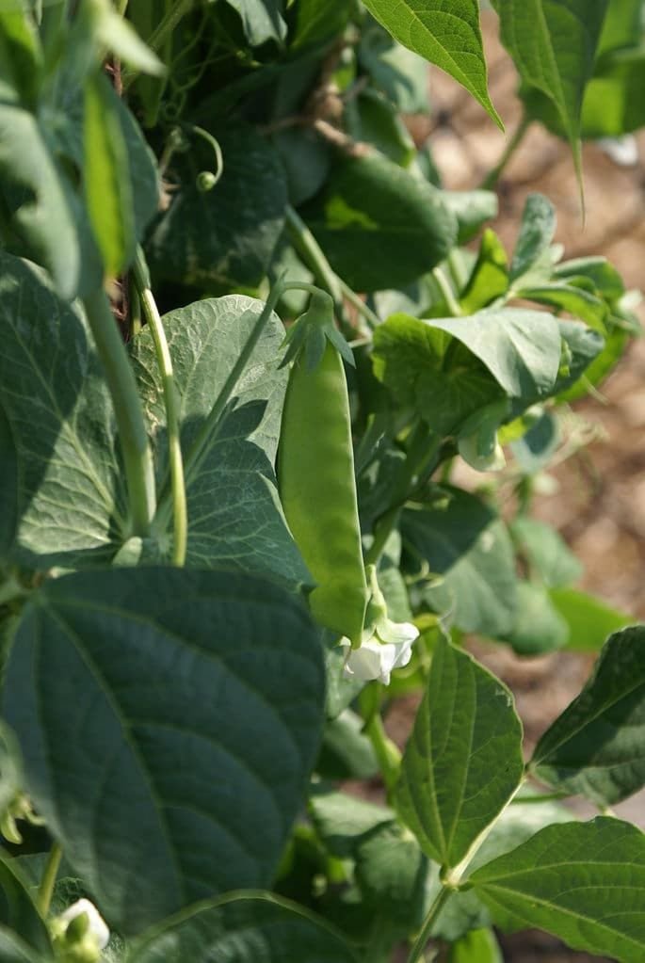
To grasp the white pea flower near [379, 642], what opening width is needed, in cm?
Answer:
1.7 centimetres.
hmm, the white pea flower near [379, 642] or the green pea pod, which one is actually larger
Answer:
The green pea pod.
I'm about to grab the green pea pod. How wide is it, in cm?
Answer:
1.7 centimetres.
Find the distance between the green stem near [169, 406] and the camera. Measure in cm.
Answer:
38.1 centimetres.
